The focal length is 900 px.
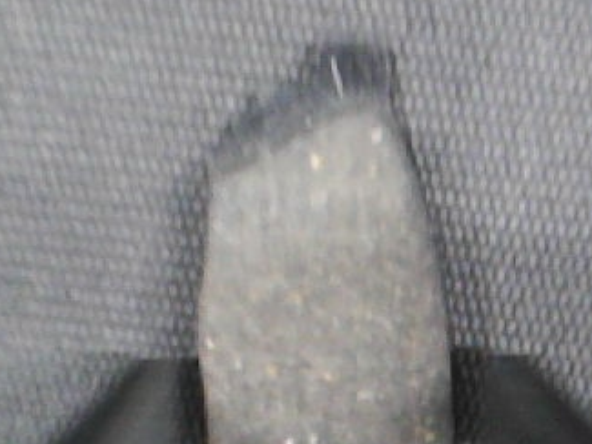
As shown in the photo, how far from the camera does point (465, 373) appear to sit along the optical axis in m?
0.120

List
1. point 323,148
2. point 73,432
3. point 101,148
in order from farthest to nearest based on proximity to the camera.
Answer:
point 101,148
point 323,148
point 73,432

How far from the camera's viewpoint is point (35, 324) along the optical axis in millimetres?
143

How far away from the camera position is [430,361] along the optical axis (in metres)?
0.110

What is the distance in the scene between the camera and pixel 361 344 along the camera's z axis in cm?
10.9

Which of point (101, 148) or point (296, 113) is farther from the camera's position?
point (101, 148)

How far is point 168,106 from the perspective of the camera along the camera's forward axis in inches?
5.35

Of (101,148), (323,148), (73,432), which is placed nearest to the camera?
(73,432)

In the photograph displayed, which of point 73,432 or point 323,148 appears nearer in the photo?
point 73,432

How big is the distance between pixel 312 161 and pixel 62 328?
0.056 meters

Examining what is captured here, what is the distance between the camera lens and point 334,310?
109mm

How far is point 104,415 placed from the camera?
0.327ft

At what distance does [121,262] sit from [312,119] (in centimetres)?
4.4

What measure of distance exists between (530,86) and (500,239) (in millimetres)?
23

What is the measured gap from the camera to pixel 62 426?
0.144 meters

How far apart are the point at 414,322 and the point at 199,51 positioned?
53 millimetres

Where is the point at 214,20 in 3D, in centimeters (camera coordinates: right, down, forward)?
(-1.2, -3.0, 13.3)

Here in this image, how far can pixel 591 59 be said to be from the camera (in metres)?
0.131

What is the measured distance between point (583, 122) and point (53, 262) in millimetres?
83

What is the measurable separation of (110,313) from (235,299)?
0.038 meters

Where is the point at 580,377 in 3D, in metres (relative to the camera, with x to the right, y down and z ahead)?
(0.044, 0.024, 0.138)

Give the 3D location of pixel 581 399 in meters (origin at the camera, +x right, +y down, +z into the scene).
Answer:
(0.044, 0.027, 0.139)

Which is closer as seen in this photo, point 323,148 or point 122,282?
point 323,148
